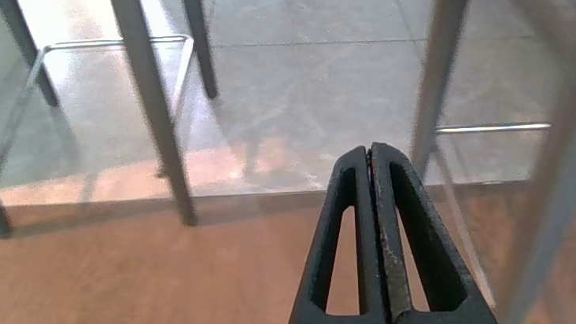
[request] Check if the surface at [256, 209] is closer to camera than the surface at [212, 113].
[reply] yes
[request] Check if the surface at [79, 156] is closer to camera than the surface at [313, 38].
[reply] yes
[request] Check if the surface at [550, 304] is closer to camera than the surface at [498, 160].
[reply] yes
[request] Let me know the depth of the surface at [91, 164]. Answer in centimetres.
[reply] The surface at [91, 164] appears at a camera distance of 109.2 centimeters.
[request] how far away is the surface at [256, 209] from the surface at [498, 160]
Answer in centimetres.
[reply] Straight-line distance, the surface at [498, 160] to the surface at [256, 209]: 51.8 centimeters.
